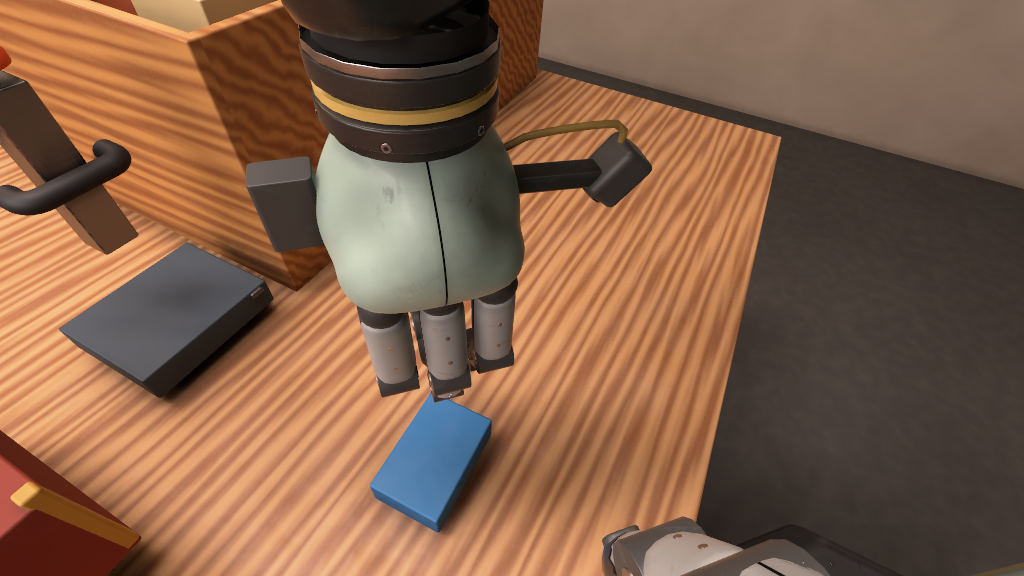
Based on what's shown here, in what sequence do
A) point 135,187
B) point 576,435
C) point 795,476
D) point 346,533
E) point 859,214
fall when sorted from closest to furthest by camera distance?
point 346,533, point 576,435, point 135,187, point 795,476, point 859,214

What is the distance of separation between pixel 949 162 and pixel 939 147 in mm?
96

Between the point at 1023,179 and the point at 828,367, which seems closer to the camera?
the point at 828,367

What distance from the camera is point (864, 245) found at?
1.825 m

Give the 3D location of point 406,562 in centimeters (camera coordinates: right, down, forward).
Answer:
(-7.8, 20.4, 34.6)

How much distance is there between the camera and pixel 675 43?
7.950 ft

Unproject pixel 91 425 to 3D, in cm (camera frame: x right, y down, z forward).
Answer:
(-36.1, 11.8, 39.9)

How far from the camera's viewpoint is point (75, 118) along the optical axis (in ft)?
1.554

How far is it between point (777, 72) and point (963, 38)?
2.202 ft

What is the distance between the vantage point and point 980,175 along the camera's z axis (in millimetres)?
2201

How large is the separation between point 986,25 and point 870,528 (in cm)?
207.7

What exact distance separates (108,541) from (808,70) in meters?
2.839

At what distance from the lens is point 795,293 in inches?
64.23

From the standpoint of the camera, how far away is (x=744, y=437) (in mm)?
1264

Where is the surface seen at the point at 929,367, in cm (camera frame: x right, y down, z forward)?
(130.5, 24.8, 145.4)

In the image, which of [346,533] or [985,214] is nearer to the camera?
[346,533]

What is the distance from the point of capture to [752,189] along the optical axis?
0.686m

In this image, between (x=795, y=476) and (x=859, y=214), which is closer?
(x=795, y=476)

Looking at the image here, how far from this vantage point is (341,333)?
47.7cm

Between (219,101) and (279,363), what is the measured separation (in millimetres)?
235

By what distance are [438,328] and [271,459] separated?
29.4 centimetres

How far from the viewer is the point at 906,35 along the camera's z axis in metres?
1.998

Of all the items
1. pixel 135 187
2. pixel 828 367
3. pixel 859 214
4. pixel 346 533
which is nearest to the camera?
pixel 346 533
